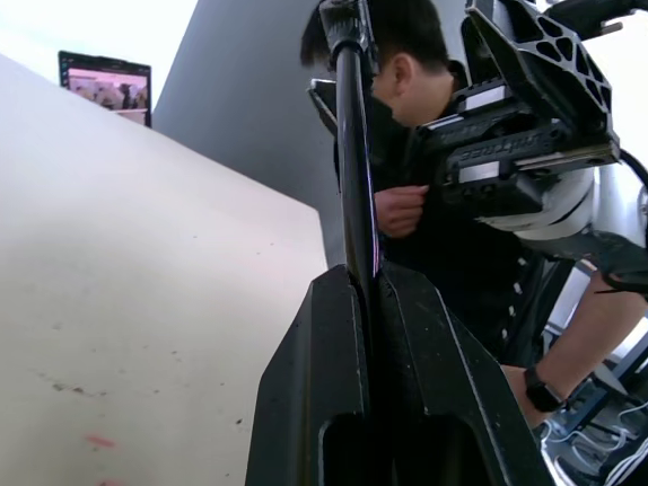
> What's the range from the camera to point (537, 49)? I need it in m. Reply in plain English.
Close to 0.12 m.
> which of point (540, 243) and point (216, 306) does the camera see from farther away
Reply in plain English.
Looks like point (216, 306).
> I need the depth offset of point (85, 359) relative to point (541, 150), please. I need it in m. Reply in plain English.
Around 0.03 m deeper.
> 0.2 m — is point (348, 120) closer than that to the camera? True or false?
True.
